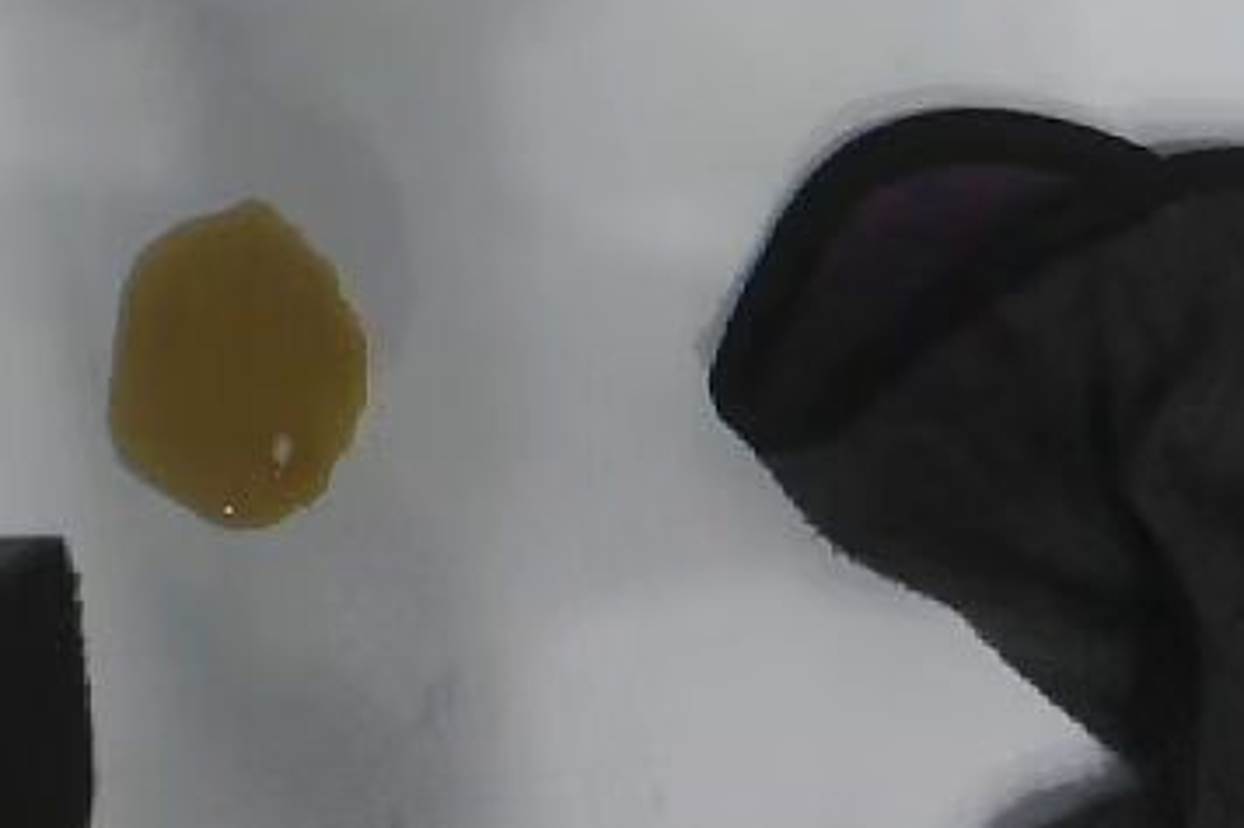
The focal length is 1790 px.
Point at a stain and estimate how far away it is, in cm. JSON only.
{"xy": [239, 358], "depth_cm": 30.2}
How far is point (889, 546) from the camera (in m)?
0.261
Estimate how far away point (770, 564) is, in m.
0.278
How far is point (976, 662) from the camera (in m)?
0.267
